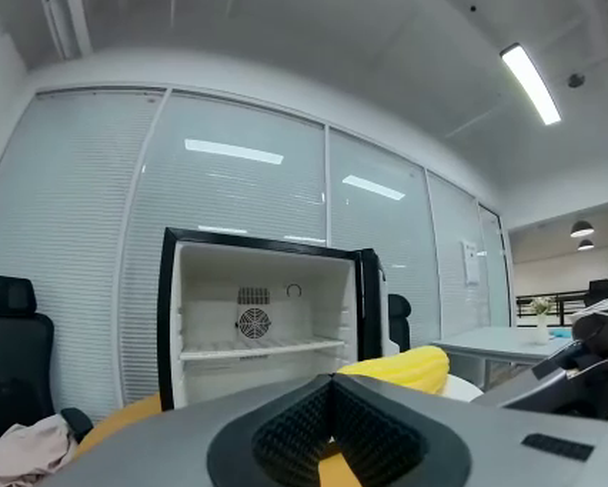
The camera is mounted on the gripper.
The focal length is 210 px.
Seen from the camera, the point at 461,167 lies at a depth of 7 feet.
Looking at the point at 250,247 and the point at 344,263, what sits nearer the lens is the point at 250,247.
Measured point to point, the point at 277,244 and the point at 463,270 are 7 feet apart.
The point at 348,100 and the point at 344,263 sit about 6 feet from each other.
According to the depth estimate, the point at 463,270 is 6 feet from the camera.
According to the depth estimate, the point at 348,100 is 5 feet from the camera.
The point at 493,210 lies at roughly 8 feet from the camera.
